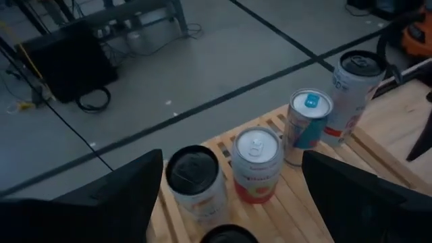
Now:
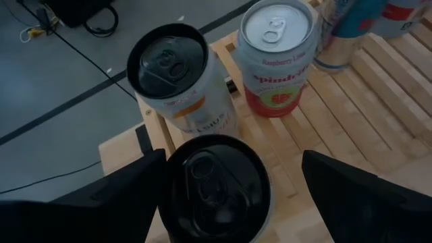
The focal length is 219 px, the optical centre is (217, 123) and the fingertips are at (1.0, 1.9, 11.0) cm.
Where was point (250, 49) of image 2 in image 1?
[241, 159]
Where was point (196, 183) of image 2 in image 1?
out of view
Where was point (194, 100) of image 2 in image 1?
[209, 196]
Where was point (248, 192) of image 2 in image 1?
out of view
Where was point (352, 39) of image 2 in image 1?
[306, 149]
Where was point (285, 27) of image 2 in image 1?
[262, 146]
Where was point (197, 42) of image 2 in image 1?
[210, 157]
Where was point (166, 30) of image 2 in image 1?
[190, 149]
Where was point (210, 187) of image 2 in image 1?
out of view
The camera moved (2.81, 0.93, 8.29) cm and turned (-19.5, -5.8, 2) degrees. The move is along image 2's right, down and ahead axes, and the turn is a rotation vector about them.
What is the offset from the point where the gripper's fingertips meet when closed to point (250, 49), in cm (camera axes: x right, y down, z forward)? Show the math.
Match in image 1: (241, 159)
Lens distortion: small
Corrected for the turn = (241, 159) rotated by (19.5, 5.8, -2) degrees = (264, 82)
Parallax in y = 82 - 49 = 33 px
Pixels from centre = 82 - 123 = -41 px
Depth = (focal length * move down - pixels from centre * move ahead) / parallax = (219 * 0.93 - (-41) * 8.29) / 33 = (203.67 - (-339.89)) / 33 = 543.56 / 33 = 16.5 cm
Right of the camera = (x - centre x) * depth / focal length = (250 - 217) * 16.5 / 219 = 2.5 cm
Down from the camera = (y - centre y) * depth / focal length = (49 - 123) * 16.5 / 219 = -5.6 cm
From the fingertips = (right, down, depth) - fingertips = (2.5, -5.6, 16.5) - (1.0, 1.9, 11.0) = (1.5, -7.5, 5.5) cm
Is that point where the fingertips would close? no
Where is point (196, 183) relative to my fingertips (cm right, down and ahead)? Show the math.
Match in image 1: out of view, so can't triangulate
Depth by eye ~ 10.3 cm
Right of the camera = (x - centre x) * depth / focal length = (196 - 217) * 10.3 / 219 = -1.0 cm
Down from the camera = (y - centre y) * depth / focal length = (183 - 123) * 10.3 / 219 = 2.8 cm
From the fingertips = (right, down, depth) - fingertips = (-1.0, 2.8, 10.3) - (1.0, 1.9, 11.0) = (-2.0, 0.9, -0.7) cm
Is that point where the fingertips would close? yes
